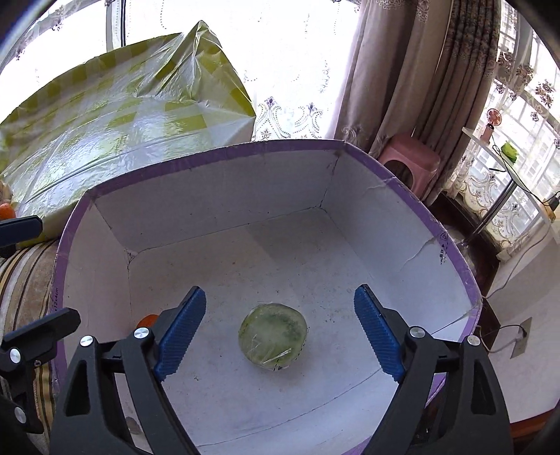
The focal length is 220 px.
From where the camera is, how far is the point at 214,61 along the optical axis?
244 mm

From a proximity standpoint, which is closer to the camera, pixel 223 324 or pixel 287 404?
pixel 287 404

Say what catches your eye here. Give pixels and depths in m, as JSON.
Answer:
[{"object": "box", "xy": [442, 245], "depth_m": 0.167}]

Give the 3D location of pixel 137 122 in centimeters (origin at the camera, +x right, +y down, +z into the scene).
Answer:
(-22.6, -17.2, 24.9)

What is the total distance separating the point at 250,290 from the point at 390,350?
0.596ft

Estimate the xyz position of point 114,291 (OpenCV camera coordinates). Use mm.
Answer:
(-176, 62, 171)

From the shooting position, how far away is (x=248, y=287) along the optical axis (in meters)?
0.232

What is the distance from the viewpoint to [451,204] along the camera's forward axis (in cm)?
123.8

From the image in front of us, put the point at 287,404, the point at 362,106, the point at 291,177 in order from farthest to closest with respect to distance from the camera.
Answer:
1. the point at 362,106
2. the point at 291,177
3. the point at 287,404

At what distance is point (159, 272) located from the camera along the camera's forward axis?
224 mm

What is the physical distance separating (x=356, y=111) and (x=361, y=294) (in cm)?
98.6

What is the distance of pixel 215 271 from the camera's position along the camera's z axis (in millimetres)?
238

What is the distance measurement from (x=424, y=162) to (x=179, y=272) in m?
1.061

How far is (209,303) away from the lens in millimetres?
213

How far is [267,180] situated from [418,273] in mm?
202

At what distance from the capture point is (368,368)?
18.4 centimetres

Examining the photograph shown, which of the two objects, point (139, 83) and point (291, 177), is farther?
point (139, 83)

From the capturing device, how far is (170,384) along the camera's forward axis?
0.150 m
